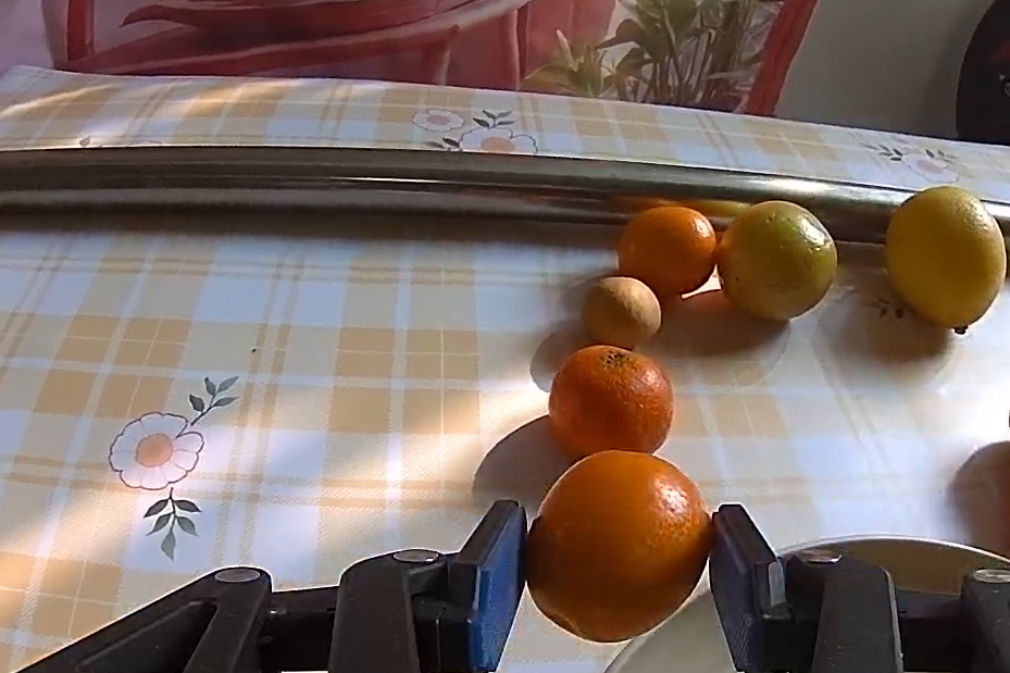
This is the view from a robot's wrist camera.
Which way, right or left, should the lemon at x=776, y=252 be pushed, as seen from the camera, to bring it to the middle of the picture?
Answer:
Left
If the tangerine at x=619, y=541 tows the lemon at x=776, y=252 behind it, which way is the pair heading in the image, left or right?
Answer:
Left
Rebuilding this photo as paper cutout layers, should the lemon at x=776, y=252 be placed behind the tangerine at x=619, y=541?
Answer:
Yes
